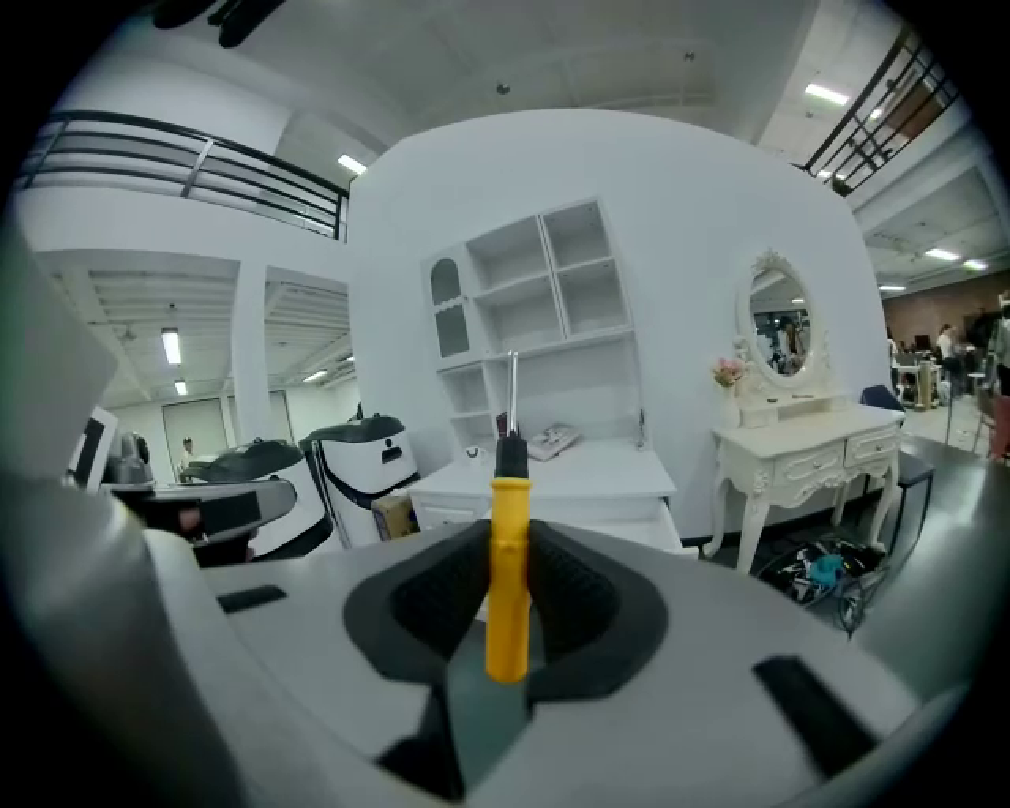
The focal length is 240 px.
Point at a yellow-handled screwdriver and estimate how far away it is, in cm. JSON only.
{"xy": [507, 543], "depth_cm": 10.0}
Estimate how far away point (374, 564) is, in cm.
6.2
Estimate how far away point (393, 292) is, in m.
1.66
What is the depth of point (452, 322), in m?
1.19
